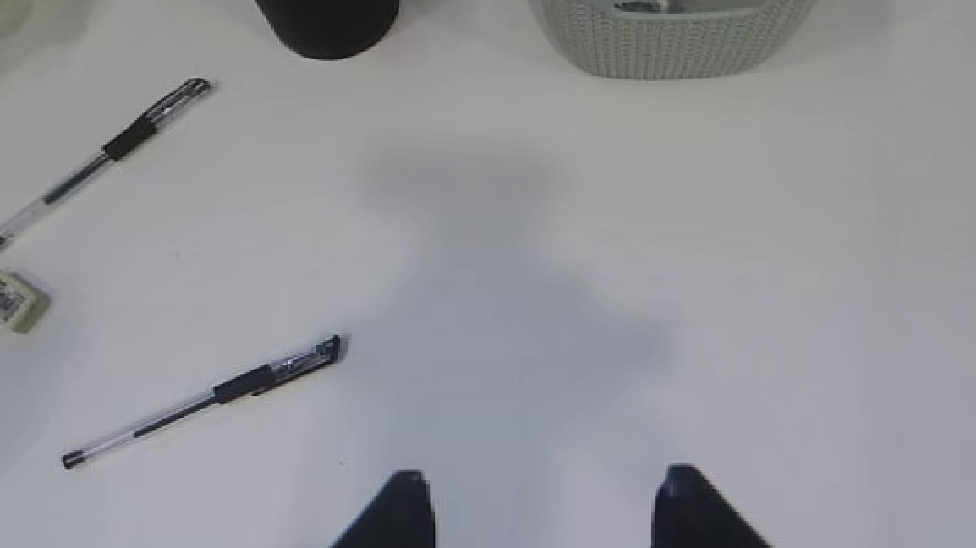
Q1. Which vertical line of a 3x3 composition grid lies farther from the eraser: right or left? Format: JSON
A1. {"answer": "right"}

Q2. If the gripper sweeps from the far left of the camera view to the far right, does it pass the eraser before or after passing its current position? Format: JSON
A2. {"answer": "before"}

